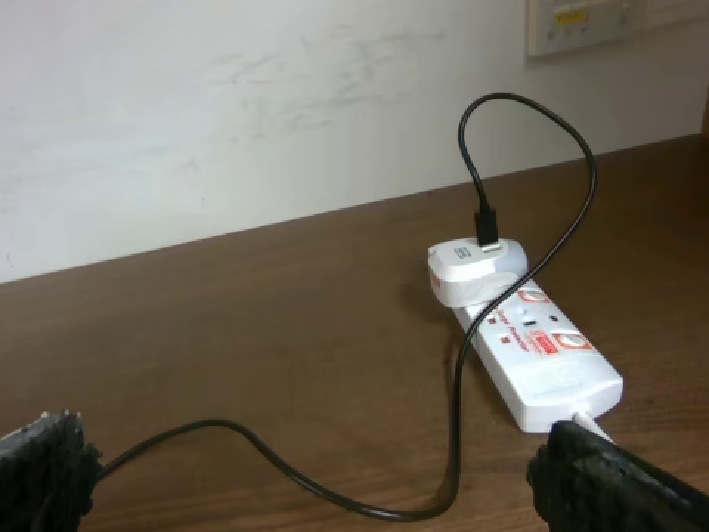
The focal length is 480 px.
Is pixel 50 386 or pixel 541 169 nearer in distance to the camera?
pixel 50 386

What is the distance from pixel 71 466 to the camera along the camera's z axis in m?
0.084

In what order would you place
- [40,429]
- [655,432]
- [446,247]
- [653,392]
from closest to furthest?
[40,429] → [655,432] → [653,392] → [446,247]

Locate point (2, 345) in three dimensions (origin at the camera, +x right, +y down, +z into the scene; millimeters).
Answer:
(-362, 81, 463)

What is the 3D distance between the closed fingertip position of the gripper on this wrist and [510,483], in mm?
214

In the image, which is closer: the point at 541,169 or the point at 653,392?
the point at 653,392

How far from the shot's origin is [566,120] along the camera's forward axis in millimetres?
625

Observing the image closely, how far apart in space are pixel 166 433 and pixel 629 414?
300 millimetres

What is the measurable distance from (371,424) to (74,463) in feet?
0.816

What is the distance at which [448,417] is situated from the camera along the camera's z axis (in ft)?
1.029

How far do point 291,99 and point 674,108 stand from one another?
49.1cm

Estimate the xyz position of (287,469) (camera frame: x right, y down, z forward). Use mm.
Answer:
(-42, 124, 291)

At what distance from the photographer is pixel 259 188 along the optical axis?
0.595 metres

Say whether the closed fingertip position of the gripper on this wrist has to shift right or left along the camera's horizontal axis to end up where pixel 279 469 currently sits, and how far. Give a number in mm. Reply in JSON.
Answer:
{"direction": "left", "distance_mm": 39}

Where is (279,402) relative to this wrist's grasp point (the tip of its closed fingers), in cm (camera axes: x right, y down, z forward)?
(-4.7, 6.4, 25.0)

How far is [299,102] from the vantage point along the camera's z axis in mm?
556

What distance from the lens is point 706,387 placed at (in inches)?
12.11

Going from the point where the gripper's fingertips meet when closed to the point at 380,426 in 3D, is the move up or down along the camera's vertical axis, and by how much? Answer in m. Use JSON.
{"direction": "down", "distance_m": 0.070}

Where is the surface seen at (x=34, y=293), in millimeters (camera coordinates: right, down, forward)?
(-389, 33, 551)

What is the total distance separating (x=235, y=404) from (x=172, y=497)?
78mm

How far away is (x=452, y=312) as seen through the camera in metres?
0.408

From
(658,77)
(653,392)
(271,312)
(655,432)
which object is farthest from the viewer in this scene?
(658,77)

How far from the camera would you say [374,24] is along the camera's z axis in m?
0.531

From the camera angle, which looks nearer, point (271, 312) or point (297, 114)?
point (271, 312)

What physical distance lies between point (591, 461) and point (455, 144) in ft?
1.873

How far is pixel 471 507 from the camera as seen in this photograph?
0.260 m

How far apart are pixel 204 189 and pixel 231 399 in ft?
1.038
